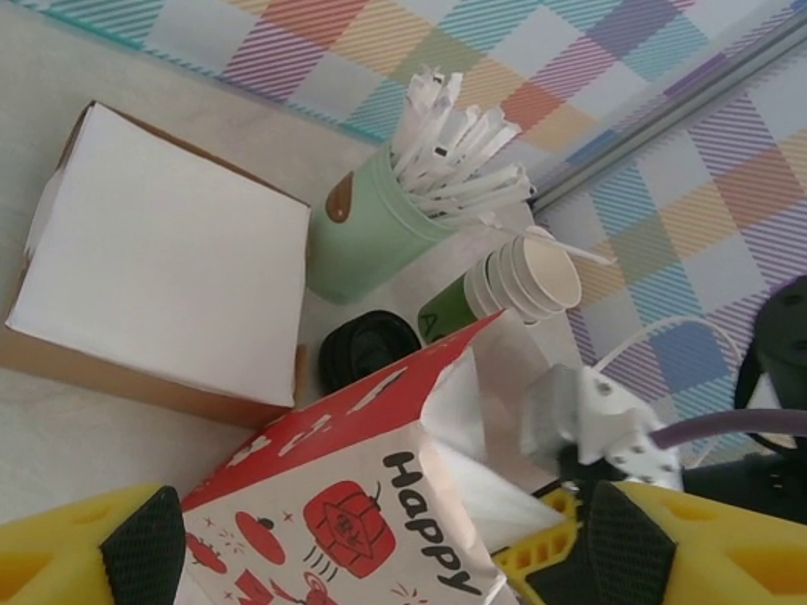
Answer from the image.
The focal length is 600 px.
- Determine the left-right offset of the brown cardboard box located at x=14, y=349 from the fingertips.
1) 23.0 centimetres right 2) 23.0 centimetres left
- 2)
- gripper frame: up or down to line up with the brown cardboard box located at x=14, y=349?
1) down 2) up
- 1)
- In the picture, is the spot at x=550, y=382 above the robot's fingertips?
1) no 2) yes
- 2)
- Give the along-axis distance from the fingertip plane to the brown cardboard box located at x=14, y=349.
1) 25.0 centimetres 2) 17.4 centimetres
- 1)
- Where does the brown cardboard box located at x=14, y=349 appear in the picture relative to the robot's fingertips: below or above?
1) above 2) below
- 1)
